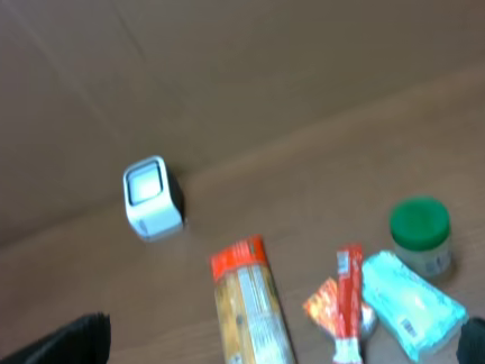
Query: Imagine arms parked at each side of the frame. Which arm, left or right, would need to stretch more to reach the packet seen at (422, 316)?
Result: Left
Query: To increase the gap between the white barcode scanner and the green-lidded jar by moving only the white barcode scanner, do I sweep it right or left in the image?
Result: Left
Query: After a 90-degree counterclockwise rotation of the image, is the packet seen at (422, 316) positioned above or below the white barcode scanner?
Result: Above
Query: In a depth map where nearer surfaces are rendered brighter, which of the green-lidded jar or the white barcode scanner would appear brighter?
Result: The green-lidded jar
